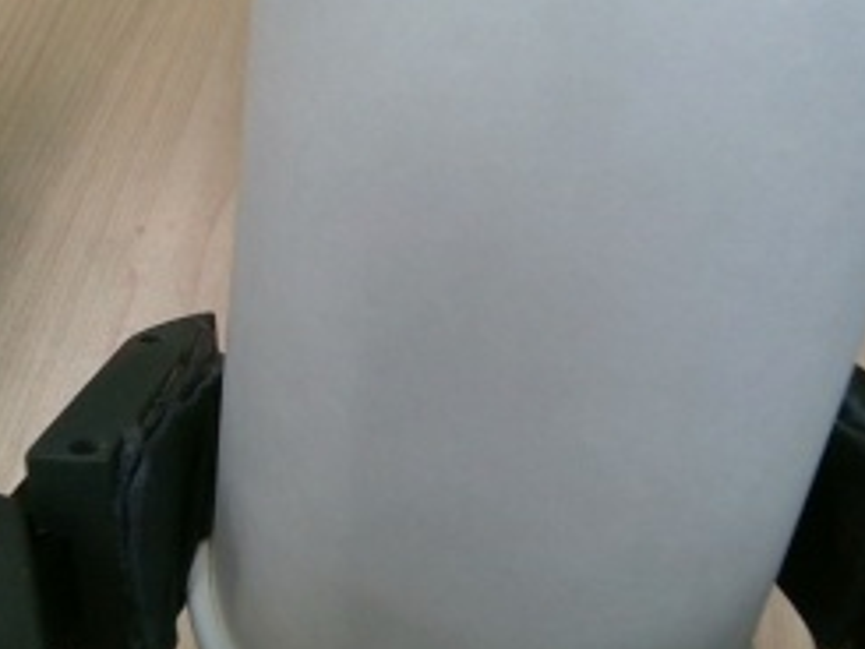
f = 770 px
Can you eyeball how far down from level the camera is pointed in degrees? ~58 deg
